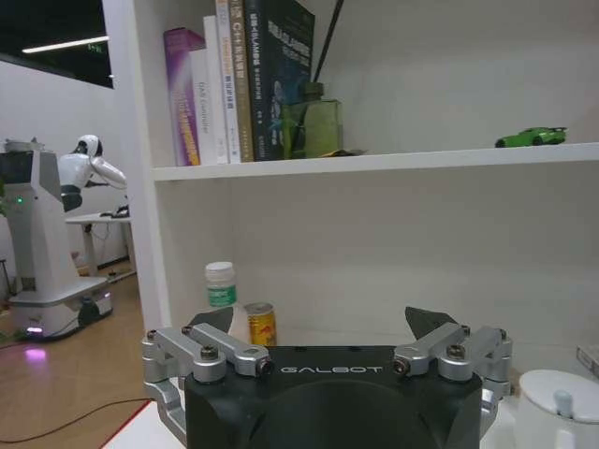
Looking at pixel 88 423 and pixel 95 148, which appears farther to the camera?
pixel 95 148

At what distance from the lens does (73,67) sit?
450.7 centimetres

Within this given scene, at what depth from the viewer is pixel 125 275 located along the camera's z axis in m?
3.889

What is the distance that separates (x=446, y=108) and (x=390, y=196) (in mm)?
177

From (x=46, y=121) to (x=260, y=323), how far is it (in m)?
4.013

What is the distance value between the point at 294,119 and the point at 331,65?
0.165 meters

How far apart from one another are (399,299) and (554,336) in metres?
0.270

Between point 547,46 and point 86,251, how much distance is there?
3.796 meters

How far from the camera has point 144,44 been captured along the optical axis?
1.671 feet

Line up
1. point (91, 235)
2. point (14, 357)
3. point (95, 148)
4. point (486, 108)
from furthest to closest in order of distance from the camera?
point (91, 235), point (95, 148), point (14, 357), point (486, 108)

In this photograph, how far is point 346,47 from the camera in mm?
649

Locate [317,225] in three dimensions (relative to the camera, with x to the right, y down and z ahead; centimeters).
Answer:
(3.3, -0.8, 72.2)

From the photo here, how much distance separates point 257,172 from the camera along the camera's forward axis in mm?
482

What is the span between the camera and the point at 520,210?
0.620 metres

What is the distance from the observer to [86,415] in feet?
5.522

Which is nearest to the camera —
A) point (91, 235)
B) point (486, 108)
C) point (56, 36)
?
point (486, 108)

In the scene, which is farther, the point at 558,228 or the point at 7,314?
the point at 7,314

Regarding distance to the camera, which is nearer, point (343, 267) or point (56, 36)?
point (343, 267)

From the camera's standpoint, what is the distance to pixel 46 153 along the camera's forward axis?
7.882 ft

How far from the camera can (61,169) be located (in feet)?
8.707

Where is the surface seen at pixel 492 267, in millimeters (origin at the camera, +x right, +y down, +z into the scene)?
(339, 68, 648)

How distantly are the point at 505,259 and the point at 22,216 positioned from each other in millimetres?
2742

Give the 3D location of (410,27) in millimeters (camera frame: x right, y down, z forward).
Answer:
(184, -342, 616)
